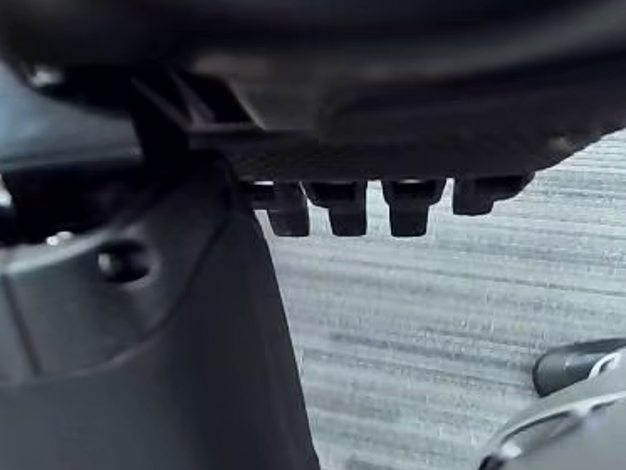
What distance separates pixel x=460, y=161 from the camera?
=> Roughly 2.9in
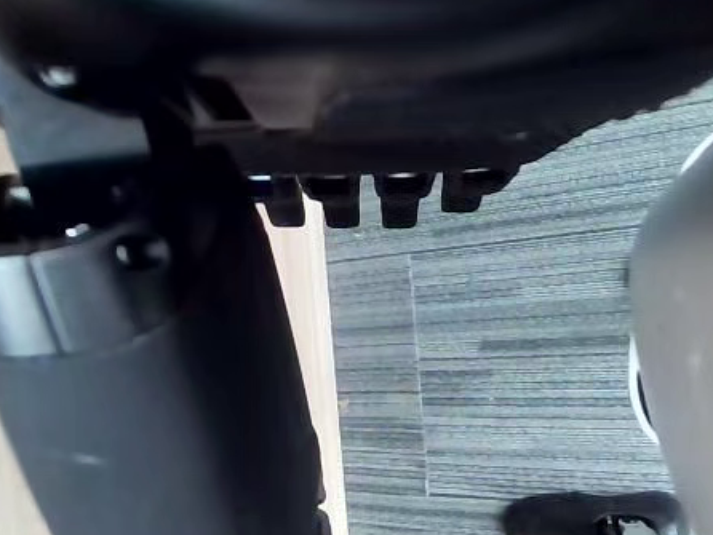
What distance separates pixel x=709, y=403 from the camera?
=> Roughly 5.1in
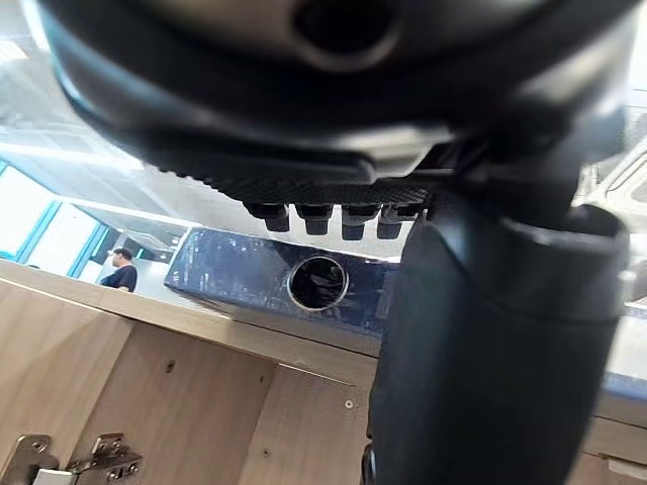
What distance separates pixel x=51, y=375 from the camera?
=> Roughly 7.8in
